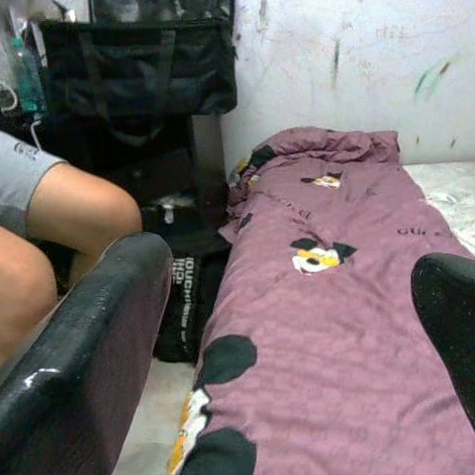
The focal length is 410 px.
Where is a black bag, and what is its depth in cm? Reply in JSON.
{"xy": [124, 74], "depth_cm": 95.7}
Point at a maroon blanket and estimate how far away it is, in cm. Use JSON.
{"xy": [322, 378], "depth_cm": 45.1}
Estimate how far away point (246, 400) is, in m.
0.427
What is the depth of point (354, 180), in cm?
113.6
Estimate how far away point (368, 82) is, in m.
1.342
